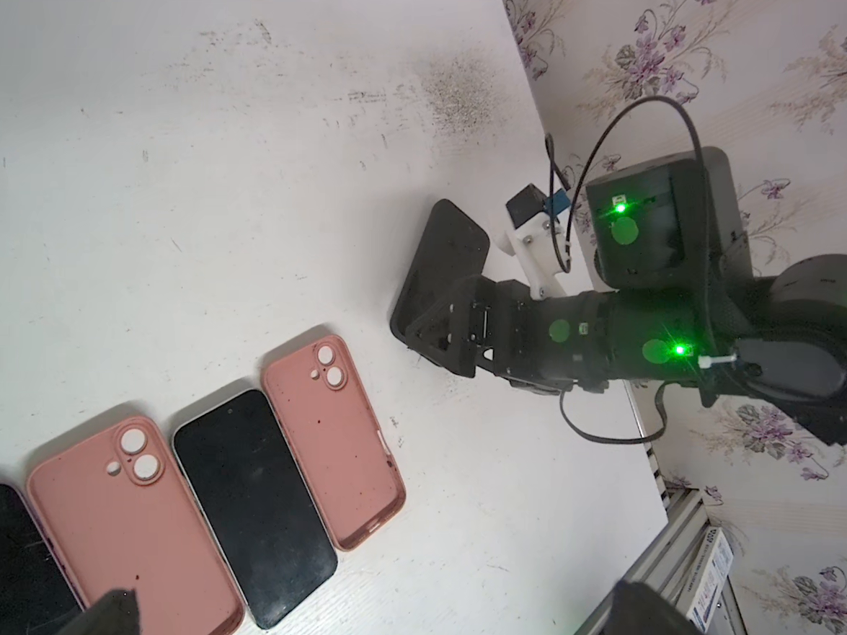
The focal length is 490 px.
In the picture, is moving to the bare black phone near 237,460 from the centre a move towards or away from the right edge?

Away from.

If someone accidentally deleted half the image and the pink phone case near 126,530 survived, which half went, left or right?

Right.

